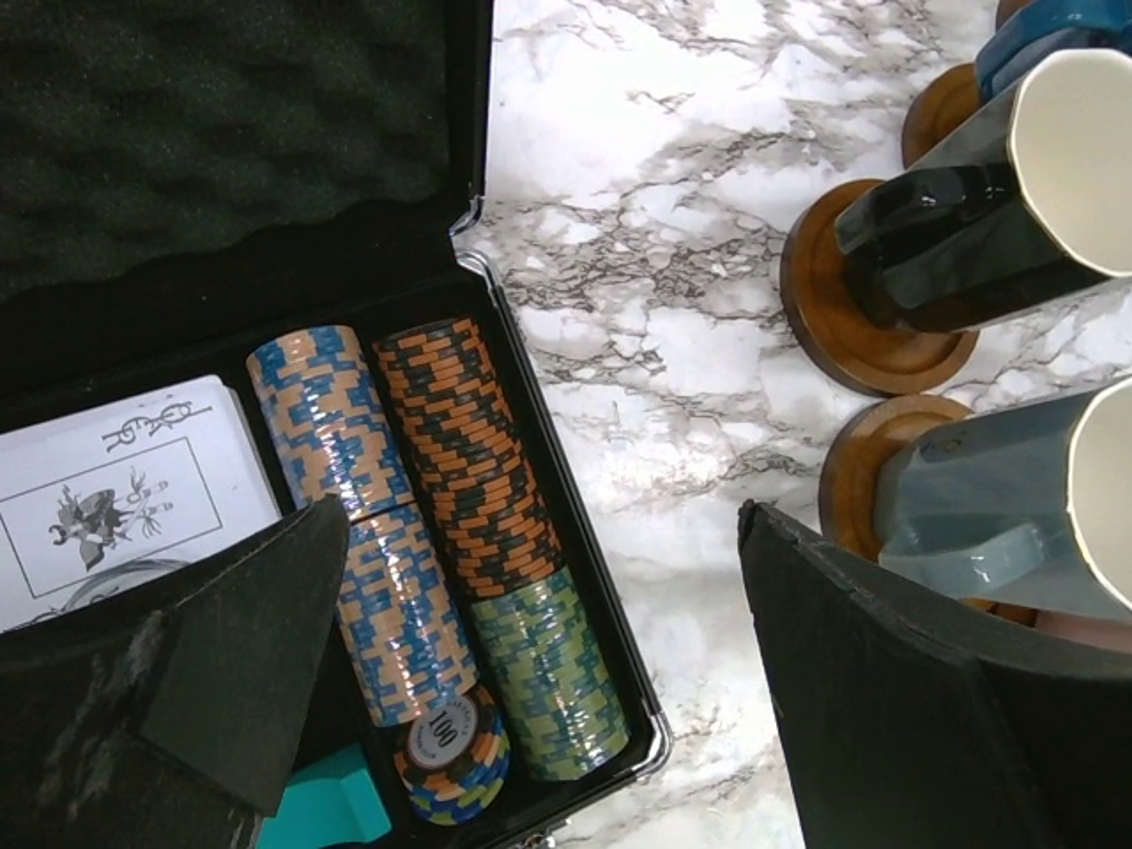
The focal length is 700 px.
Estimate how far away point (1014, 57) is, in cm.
27.3
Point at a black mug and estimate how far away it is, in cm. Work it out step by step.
Position in the image: (1009, 221)
Opposite edges: (970, 119), (1036, 306)
Span in pixels = sqrt((1036 - 970)^2 + (306 - 119)^2) = 198 px
Real span ≈ 7.2 cm
Depth = focal length * real span / span in pixels = 700 * 7.2 / 198 = 25.5 cm
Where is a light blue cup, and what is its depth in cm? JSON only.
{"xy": [1044, 27], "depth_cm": 26.2}
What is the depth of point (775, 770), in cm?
30.0
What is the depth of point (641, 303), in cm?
31.6
